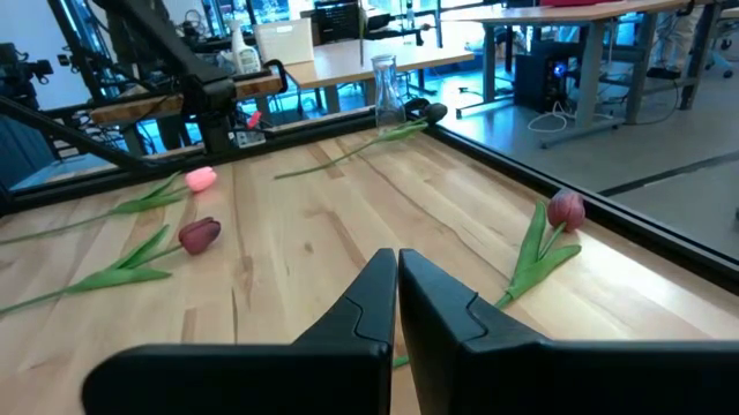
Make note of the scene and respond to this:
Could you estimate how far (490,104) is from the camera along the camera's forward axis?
381.5 centimetres

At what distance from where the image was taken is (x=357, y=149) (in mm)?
664

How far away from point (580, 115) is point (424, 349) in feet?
10.324

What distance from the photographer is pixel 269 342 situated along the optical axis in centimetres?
29.5

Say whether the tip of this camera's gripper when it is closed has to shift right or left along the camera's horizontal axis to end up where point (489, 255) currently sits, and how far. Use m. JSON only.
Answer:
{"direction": "right", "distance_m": 0.105}

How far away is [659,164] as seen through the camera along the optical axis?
2219 mm

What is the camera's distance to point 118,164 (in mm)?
646

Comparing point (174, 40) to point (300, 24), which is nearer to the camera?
point (174, 40)

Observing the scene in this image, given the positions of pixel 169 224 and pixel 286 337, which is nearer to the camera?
pixel 286 337

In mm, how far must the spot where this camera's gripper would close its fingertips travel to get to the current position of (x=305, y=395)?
76

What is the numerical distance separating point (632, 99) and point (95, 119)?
337.9 cm

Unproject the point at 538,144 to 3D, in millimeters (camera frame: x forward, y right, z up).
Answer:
(2753, 1259, 435)

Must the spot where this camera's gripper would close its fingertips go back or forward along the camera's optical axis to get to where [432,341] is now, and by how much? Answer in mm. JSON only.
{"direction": "back", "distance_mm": 37}

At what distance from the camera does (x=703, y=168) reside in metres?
2.106

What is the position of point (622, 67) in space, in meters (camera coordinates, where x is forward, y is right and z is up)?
(2.973, 2.044, 1.092)

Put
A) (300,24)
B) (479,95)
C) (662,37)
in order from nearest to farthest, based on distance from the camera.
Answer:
1. (300,24)
2. (662,37)
3. (479,95)

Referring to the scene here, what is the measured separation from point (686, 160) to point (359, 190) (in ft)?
8.427

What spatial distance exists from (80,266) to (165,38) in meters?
0.418

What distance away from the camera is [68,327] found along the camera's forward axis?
0.343 m

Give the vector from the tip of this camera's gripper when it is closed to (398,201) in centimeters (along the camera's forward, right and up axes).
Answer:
(37.1, 2.9, 2.2)

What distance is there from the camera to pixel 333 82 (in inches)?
67.59

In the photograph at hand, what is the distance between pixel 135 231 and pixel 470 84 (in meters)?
4.368

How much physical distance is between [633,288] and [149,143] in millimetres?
1887

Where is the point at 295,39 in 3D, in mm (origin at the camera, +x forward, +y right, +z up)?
(2227, -430, 977)

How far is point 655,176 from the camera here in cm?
210.6

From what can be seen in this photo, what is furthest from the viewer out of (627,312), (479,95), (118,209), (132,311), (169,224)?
(479,95)

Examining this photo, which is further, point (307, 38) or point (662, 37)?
point (662, 37)
